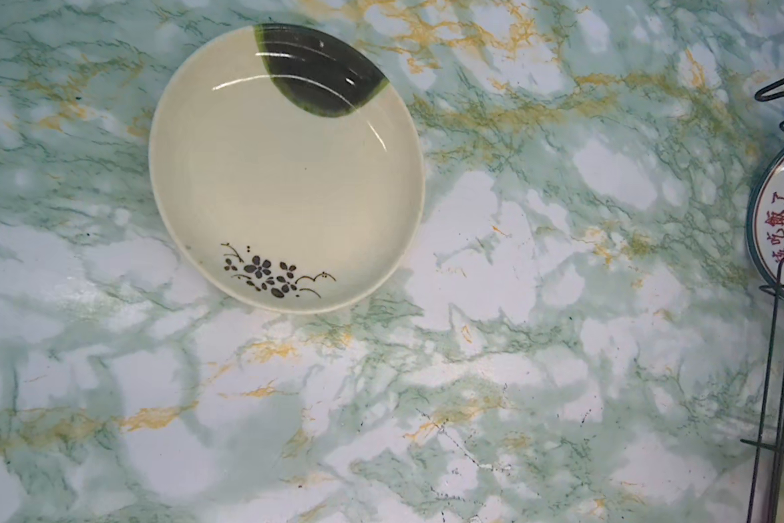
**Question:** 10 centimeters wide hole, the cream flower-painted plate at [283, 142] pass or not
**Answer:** No.

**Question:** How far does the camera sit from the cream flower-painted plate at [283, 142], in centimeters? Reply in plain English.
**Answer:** Judging by eye, the cream flower-painted plate at [283, 142] is 26.3 centimeters from the camera.

